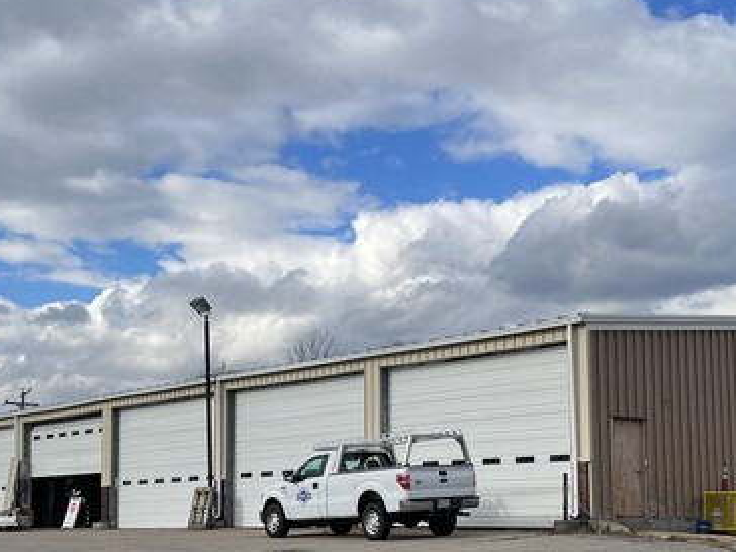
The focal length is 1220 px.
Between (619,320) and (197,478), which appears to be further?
(197,478)

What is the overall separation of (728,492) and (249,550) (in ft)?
35.0

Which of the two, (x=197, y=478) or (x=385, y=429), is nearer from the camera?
(x=385, y=429)

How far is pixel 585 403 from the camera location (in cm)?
2561

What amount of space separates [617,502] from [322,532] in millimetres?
7598

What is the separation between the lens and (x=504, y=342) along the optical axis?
92.1 ft

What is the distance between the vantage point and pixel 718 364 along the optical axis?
27446mm

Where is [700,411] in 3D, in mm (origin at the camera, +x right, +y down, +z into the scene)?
(7516, 3043, 26990)

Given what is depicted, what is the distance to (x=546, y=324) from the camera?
26.8 meters

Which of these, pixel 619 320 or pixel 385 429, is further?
pixel 385 429

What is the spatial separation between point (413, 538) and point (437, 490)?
1.81 m

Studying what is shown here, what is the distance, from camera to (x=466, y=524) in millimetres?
28075

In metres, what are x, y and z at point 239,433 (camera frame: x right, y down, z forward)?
(-3.84, 4.77, 37.24)

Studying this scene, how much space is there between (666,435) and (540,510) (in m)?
3.26

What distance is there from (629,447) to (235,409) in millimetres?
15127

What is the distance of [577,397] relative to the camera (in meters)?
25.9

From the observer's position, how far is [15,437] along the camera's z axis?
5096cm

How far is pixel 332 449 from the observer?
86.6ft

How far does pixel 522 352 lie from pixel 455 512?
191 inches

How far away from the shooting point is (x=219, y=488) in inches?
1462

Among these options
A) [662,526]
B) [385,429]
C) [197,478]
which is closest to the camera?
[662,526]

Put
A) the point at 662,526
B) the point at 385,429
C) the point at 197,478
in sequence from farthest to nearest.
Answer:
the point at 197,478
the point at 385,429
the point at 662,526

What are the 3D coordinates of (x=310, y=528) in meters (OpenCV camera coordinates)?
(-1.44, 6.30, 30.38)
